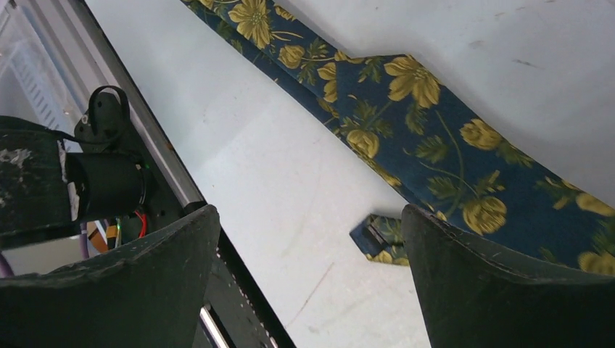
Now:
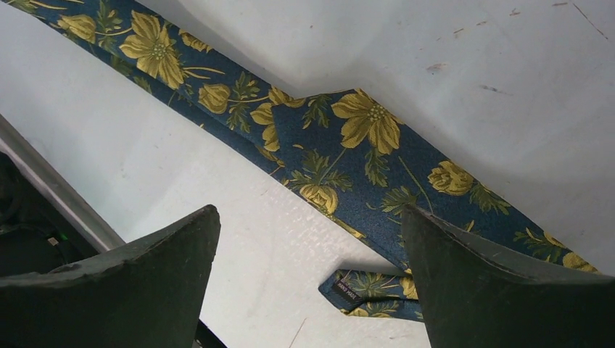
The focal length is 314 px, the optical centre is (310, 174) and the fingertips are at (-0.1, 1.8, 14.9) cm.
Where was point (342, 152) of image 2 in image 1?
[388, 103]
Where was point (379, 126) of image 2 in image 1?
[422, 84]
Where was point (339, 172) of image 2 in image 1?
[383, 121]
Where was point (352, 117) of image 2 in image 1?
[400, 75]
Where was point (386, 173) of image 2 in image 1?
[423, 123]
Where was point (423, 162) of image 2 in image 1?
[457, 117]
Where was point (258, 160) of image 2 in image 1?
[316, 112]
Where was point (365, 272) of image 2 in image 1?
[394, 219]
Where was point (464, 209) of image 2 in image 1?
[491, 161]
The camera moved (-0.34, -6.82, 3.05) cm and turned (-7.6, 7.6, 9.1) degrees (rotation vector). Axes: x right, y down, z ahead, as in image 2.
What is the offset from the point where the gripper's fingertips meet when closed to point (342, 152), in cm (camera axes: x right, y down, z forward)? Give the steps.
Match in image 1: (388, 103)
Lens distortion: small
Without the rotation = (388, 103) rotated by (7.6, -7.6, -9.1) degrees = (332, 51)
Disparity in y = 51 − 152 = -101 px
Pixels from centre = 51 − 174 = -123 px
Depth = (focal length × move down − pixels from centre × move ahead) / disparity = (314 × (-6.82) − (-123) × 3.05) / (-101) = (-2141.48 − (-375.15)) / (-101) = -1766.33 / (-101) = 17.5 cm
Right of the camera = (x − centre x) × depth / focal length = (342 − 310) × 17.5 / 314 = 1.8 cm
Down from the camera = (y − centre y) × depth / focal length = (152 − 174) × 17.5 / 314 = -1.2 cm
From the fingertips = (right, down, depth) − fingertips = (1.8, -1.2, 17.5) − (-0.1, 1.8, 14.9) = (1.9, -3.0, 2.6) cm
Is that point where the fingertips would close? no
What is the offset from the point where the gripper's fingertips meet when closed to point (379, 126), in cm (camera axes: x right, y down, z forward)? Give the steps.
Match in image 1: (422, 84)
Lens distortion: small
Without the rotation = (422, 84) rotated by (7.6, -7.6, -9.1) degrees = (363, 27)
Disparity in y = 27 − 126 = -99 px
Pixels from centre = 27 − 174 = -147 px
Depth = (focal length × move down − pixels from centre × move ahead) / disparity = (314 × (-6.82) − (-147) × 3.05) / (-99) = (-2141.48 − (-448.35)) / (-99) = -1693.13 / (-99) = 17.1 cm
Right of the camera = (x − centre x) × depth / focal length = (379 − 310) × 17.1 / 314 = 3.8 cm
Down from the camera = (y − centre y) × depth / focal length = (126 − 174) × 17.1 / 314 = -2.6 cm
From the fingertips = (right, down, depth) − fingertips = (3.8, -2.6, 17.1) − (-0.1, 1.8, 14.9) = (3.9, -4.4, 2.2) cm
Is that point where the fingertips would close? no
